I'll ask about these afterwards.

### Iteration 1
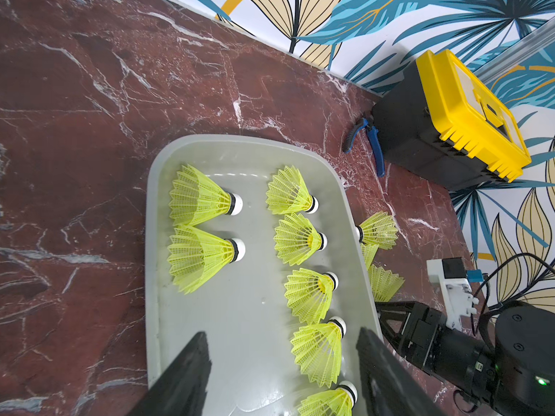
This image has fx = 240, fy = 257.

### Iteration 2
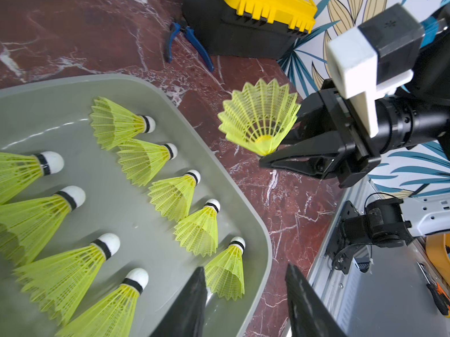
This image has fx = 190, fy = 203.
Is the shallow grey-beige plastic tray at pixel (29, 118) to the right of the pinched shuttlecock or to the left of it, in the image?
left
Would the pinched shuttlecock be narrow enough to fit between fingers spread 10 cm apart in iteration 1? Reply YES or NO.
YES
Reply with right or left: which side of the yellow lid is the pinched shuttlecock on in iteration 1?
left
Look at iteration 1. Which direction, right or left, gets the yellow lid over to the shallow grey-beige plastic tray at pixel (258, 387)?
left
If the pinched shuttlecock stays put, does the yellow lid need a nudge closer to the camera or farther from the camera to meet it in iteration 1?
closer
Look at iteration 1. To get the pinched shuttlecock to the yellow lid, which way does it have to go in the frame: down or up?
up
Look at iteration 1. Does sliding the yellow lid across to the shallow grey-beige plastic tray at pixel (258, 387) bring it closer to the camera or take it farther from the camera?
closer
